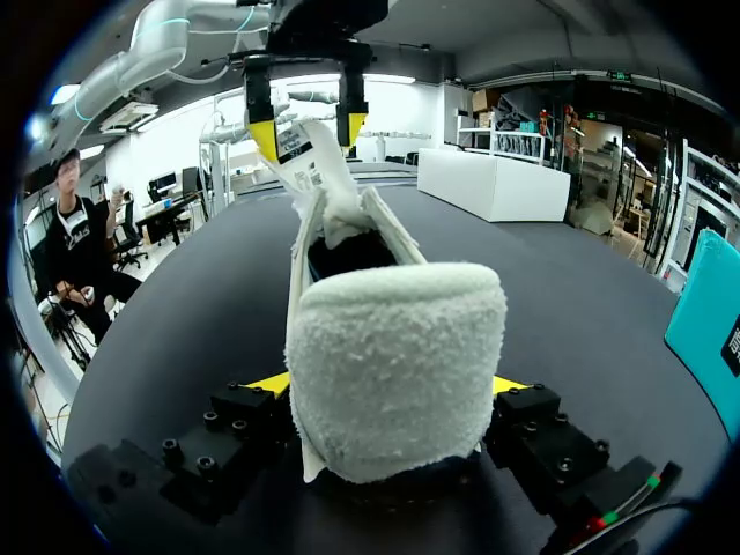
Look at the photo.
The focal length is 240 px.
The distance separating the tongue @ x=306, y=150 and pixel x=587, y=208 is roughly 5182 millimetres.
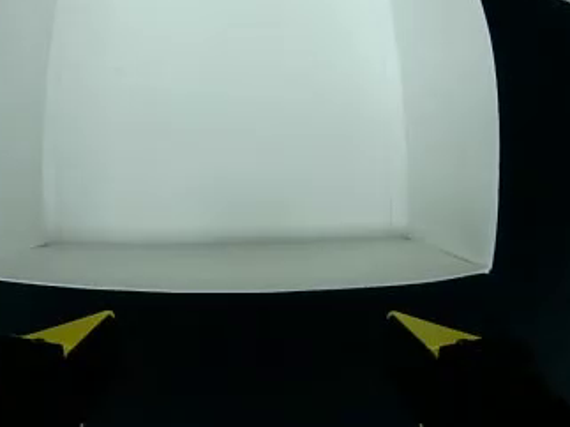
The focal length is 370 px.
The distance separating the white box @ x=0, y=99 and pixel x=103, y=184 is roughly 130 millimetres.
